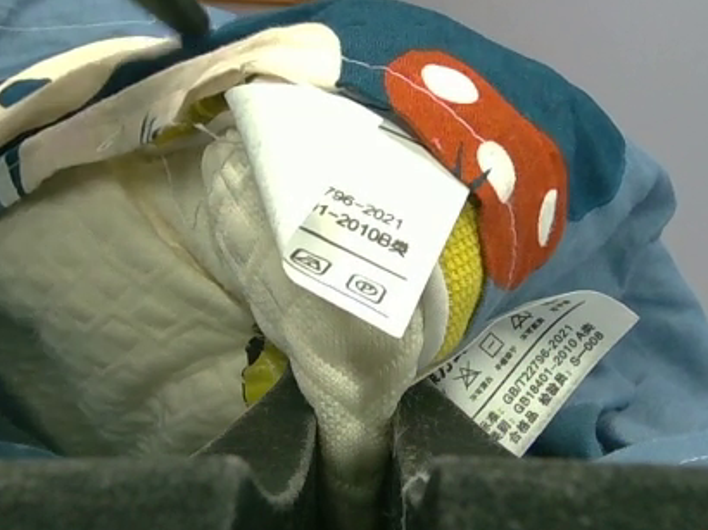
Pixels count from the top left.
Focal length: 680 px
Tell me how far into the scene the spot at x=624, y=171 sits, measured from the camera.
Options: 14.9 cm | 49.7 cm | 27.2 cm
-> 14.9 cm
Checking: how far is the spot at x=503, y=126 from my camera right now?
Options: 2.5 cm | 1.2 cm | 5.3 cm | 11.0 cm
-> 11.0 cm
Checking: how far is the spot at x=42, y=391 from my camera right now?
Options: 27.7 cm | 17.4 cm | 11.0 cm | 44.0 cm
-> 17.4 cm
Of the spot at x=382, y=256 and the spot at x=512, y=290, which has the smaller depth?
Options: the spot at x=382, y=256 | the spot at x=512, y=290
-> the spot at x=382, y=256
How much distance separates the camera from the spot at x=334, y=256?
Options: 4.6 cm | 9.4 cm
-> 9.4 cm
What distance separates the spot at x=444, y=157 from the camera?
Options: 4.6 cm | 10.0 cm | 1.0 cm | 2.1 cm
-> 10.0 cm
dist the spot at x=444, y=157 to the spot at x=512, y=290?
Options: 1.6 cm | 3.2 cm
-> 3.2 cm
